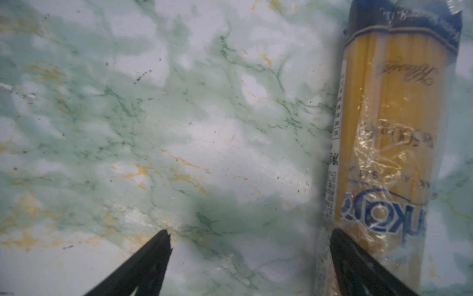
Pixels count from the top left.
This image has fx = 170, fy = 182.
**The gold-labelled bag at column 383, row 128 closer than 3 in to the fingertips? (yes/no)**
No.

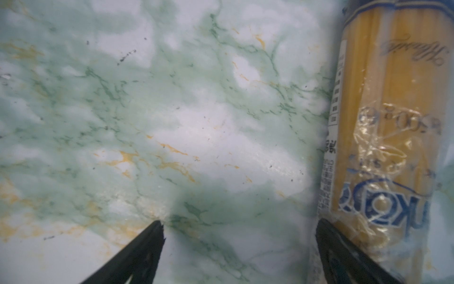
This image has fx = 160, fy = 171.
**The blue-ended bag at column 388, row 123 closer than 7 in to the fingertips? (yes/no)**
Yes.

